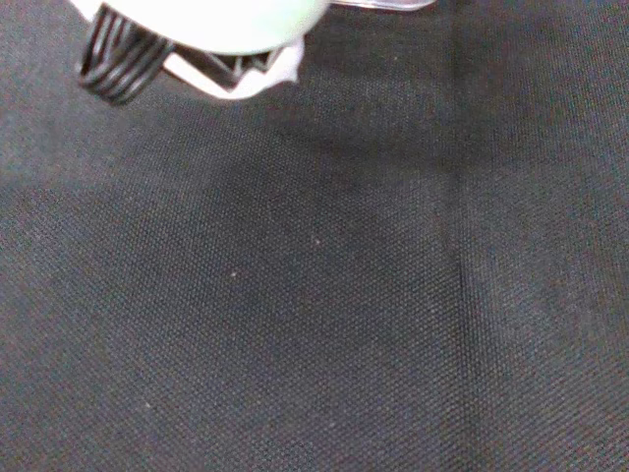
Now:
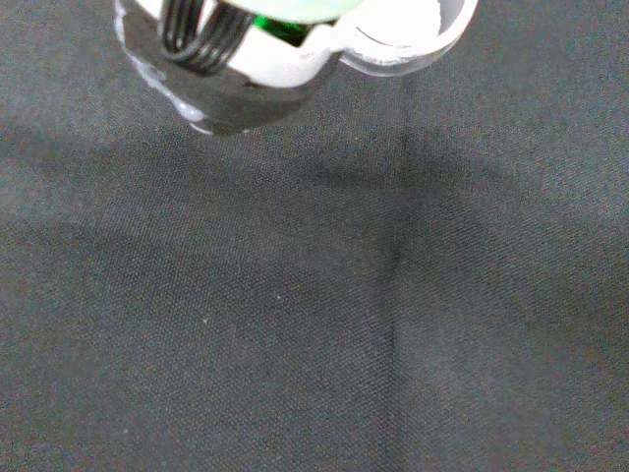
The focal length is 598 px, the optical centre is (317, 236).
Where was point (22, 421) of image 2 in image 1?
[28, 400]
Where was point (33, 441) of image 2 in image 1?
[41, 422]
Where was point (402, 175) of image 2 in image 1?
[454, 92]
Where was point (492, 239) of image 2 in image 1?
[574, 152]
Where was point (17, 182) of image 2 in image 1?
[18, 143]
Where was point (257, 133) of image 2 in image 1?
hidden
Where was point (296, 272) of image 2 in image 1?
[336, 211]
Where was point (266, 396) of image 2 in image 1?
[311, 354]
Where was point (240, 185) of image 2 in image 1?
[264, 122]
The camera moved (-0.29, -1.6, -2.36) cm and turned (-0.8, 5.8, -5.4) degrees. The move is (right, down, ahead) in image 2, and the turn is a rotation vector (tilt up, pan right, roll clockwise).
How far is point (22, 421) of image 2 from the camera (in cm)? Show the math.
Match in image 1: (28, 400)
Lens distortion: small
With the camera's turn undone = (28, 400) rotated by (0.8, -5.8, 5.4) degrees = (-64, 368)
Parallax in x = -64 - 22 = -86 px
Pixels from centre = -64 - 317 = -381 px
Depth = (focal length * move right - pixels from centre * move ahead) / parallax = (598 * (-0.29) - (-381) * (-2.36)) / (-86) = (-173.42 - 899.16) / (-86) = -1072.58 / (-86) = 12.5 cm
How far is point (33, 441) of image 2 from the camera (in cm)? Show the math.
Match in image 1: (41, 422)
Lens distortion: small
With the camera's turn undone = (41, 422) rotated by (0.8, -5.8, 5.4) degrees = (-52, 392)
Parallax in x = -52 - 33 = -85 px
Pixels from centre = -52 - 317 = -369 px
Depth = (focal length * move right - pixels from centre * move ahead) / parallax = (598 * (-0.29) - (-369) * (-2.36)) / (-85) = (-173.42 - 870.84) / (-85) = -1044.26 / (-85) = 12.3 cm
